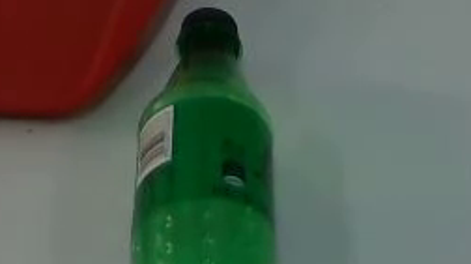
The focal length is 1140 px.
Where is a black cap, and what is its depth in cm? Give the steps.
Position in the image: (208, 29)
Edge pixels: (180, 32), (238, 32)
Apparent size = 238 - 180 = 58 px
Actual size ~ 2.8 cm
Depth = focal length * actual size / apparent size = 1140 * 2.8 / 58 = 55.0 cm
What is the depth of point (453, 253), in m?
0.510
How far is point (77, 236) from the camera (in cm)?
52.0
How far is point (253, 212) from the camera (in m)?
0.457
